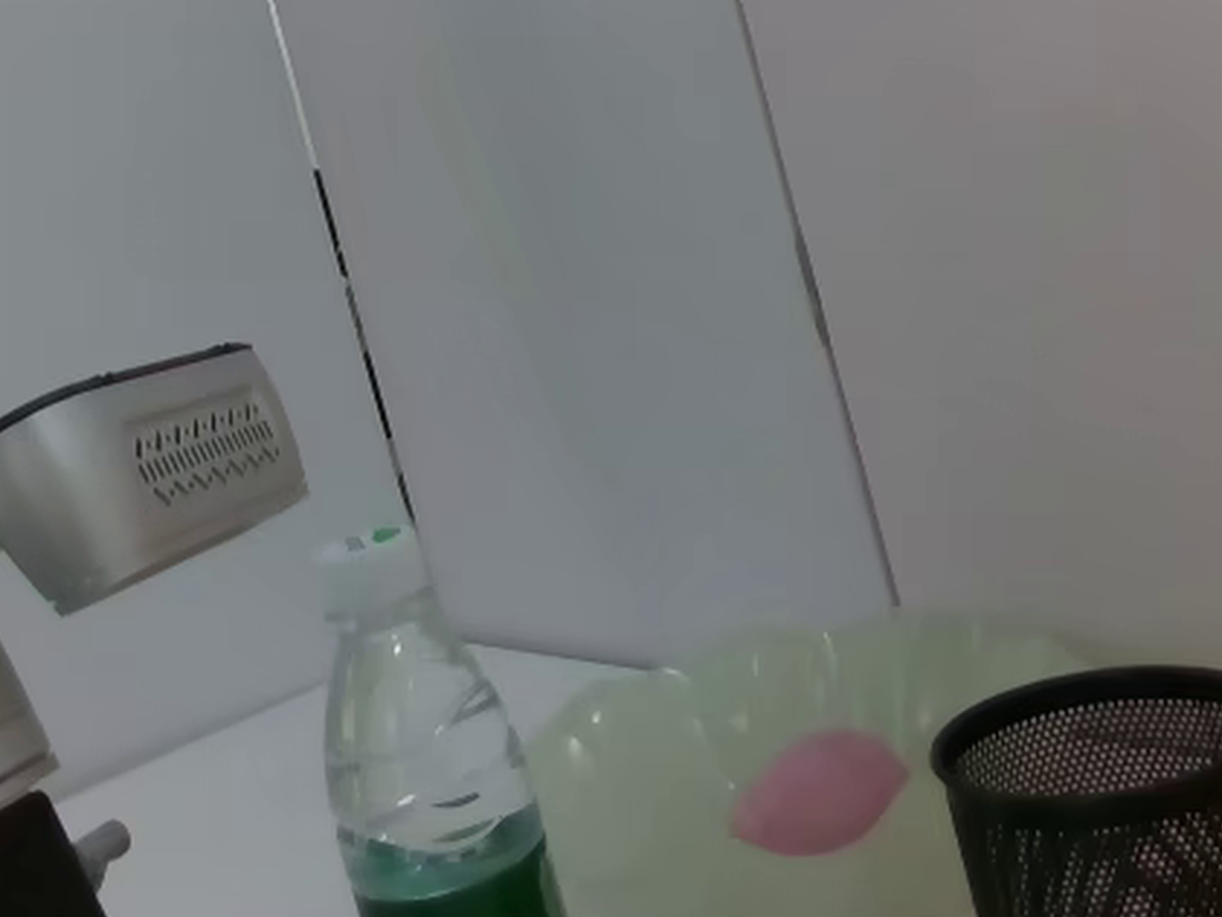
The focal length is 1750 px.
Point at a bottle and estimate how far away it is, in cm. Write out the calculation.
Location: (425, 764)
Opposite edges: (329, 766), (506, 722)
Span in pixels = √((506 - 329)² + (766 - 722)²) = 182 px
Real span ≈ 5.3 cm
Depth = focal length × real span / span in pixels = 1750 × 5.3 / 182 = 51.0 cm
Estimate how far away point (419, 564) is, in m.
0.521
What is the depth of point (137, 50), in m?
1.036
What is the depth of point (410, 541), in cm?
52.0
